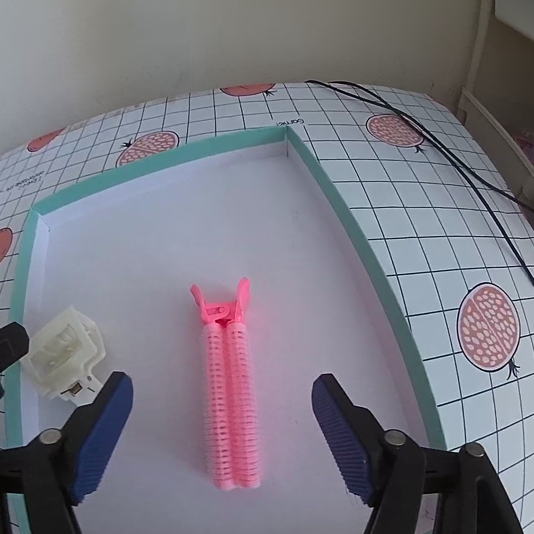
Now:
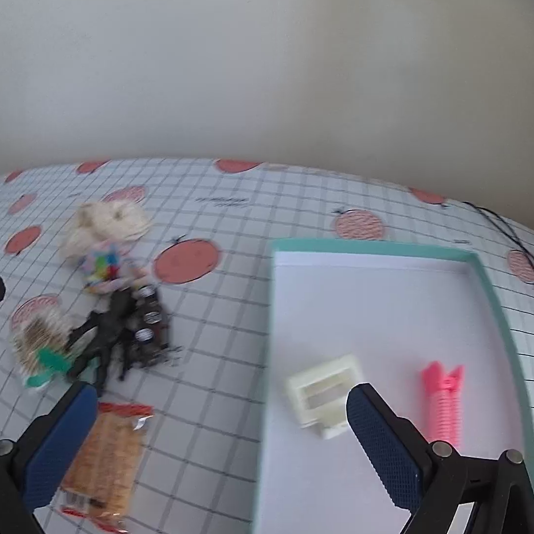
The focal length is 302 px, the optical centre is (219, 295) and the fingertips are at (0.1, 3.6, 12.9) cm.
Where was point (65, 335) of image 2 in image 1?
out of view
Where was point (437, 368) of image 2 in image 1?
[197, 294]
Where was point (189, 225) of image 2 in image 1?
out of view
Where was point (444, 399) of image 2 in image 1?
[212, 337]
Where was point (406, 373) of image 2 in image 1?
[183, 306]
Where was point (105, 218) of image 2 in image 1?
out of view
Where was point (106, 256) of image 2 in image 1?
out of view
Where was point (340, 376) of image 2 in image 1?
[64, 337]
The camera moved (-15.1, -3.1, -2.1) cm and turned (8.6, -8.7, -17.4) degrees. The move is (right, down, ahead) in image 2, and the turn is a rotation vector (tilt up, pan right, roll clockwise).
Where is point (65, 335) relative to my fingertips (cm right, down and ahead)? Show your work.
In image 1: out of view, so can't triangulate
Estimated depth ~ 23.9 cm
Right of the camera ~ -13.5 cm
Down from the camera ~ 3.5 cm
Offset = (right, down, depth) - fingertips = (-13.5, 3.5, 23.9) - (0.1, 3.6, 12.9) = (-13.6, -0.1, 11.0) cm
Between the fingers? no
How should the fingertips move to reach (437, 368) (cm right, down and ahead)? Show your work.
In image 1: (197, 294)
Lens distortion: too large to triangulate
Estimated depth ~ 17.4 cm
Right of the camera ~ 16.0 cm
Down from the camera ~ 5.3 cm
Offset = (right, down, depth) - fingertips = (16.0, 5.3, 17.4) - (0.1, 3.6, 12.9) = (15.9, 1.7, 4.5) cm
Between the fingers? no
